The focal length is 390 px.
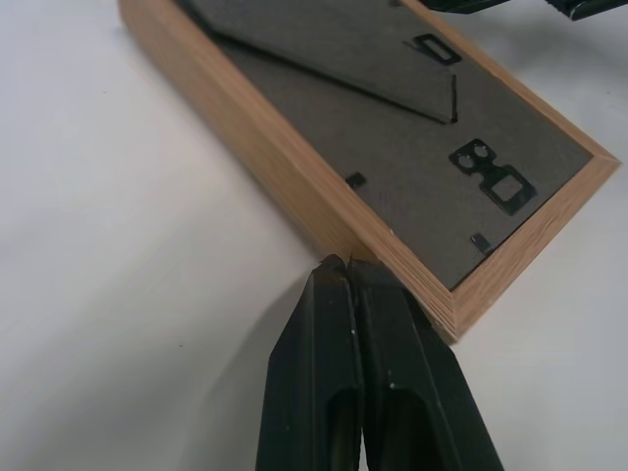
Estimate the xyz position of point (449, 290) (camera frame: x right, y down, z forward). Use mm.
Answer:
(34, 13, 96)

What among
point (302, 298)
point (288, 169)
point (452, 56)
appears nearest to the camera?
point (302, 298)

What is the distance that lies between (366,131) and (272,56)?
3.8 cm

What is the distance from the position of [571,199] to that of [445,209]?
5.1 centimetres

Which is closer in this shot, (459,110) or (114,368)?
(114,368)

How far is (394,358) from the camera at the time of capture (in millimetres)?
61

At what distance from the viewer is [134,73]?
142 millimetres

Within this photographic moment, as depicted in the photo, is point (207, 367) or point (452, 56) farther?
point (452, 56)

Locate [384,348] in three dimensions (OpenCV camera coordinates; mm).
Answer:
(11, 18, 62)

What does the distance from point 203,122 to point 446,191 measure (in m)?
0.09

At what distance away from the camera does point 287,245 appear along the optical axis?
123 millimetres

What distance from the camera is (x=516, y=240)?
111 mm

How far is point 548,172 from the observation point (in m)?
0.13

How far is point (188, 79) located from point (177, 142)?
2.1 centimetres

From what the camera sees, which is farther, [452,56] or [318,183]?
[452,56]

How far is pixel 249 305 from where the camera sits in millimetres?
109

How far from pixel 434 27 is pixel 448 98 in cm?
4.6

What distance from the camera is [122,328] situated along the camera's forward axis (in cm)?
9.8

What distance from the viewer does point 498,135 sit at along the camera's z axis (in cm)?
13.4

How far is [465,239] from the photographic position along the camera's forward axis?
0.344 ft

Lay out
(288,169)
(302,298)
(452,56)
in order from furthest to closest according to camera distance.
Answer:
(452,56) > (288,169) > (302,298)

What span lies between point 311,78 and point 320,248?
0.05 meters

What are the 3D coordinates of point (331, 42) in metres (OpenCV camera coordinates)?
(0.006, -0.066, 0.130)
